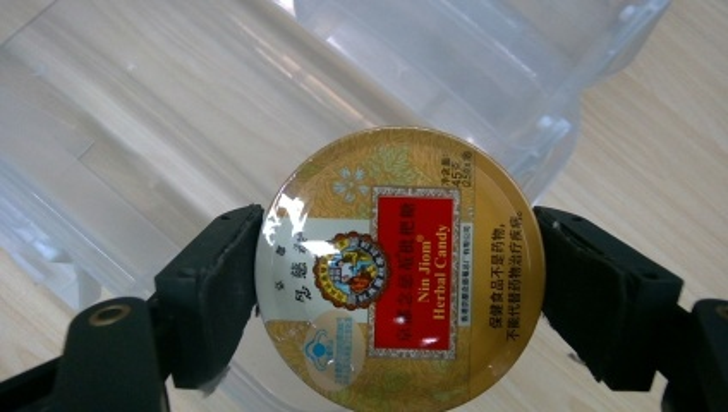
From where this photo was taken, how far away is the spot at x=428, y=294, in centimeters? 7.6 cm, roughly.
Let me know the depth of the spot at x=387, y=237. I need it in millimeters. Looks like 76 mm.
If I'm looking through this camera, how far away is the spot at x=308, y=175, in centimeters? 7.7 cm from the camera.
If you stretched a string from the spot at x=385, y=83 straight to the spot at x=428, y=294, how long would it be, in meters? Estimated: 0.221 m.
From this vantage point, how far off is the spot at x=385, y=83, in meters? 0.270 m.
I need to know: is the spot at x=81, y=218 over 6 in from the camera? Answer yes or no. Yes.
